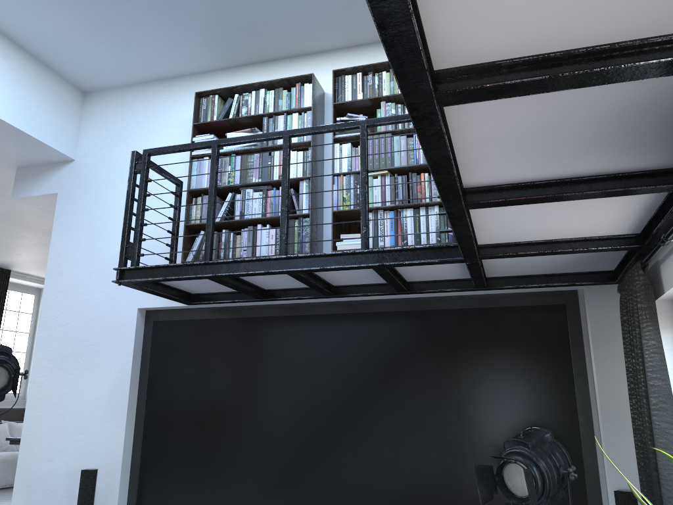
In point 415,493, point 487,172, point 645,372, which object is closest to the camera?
point 487,172

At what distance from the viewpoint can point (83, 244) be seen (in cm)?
508

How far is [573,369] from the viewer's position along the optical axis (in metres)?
3.79

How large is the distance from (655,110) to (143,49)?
4.24 metres

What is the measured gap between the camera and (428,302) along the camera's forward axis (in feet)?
13.7

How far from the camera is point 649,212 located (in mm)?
2596

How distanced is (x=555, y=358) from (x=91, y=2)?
4.16 metres

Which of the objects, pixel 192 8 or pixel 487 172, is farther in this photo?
pixel 192 8

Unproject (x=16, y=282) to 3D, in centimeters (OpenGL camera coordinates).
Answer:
(-564, -94, -1027)

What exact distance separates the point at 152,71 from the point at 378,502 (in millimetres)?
3990

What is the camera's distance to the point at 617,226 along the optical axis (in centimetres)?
281

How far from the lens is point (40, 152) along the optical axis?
5222mm

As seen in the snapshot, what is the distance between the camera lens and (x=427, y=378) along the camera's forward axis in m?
4.05

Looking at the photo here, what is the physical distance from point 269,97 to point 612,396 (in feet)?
10.6

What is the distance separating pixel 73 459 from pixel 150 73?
3290 millimetres

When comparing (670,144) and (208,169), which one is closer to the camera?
(670,144)

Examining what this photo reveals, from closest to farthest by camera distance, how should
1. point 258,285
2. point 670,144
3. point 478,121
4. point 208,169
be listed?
1. point 478,121
2. point 670,144
3. point 258,285
4. point 208,169

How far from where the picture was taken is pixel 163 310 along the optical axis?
4798 millimetres

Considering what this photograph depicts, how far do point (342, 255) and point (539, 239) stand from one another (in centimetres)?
108

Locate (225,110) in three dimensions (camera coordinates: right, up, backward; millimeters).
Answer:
(-899, 960, -4726)

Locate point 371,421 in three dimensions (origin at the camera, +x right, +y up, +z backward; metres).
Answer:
(0.25, -1.34, -4.07)

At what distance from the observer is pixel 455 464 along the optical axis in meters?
3.84

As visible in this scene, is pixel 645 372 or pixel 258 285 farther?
pixel 258 285
